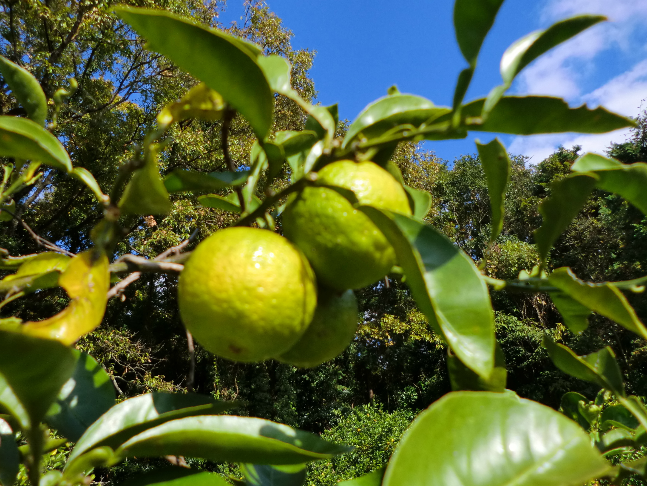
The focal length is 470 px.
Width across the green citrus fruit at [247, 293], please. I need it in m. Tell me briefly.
Somewhere near 0.066m.
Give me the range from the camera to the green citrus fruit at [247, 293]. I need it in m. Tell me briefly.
Roughly 0.220m from the viewpoint.
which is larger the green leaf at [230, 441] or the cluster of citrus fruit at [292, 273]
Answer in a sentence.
The cluster of citrus fruit is the larger one.
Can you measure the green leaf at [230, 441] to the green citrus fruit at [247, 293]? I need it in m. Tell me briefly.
Approximately 0.066m.
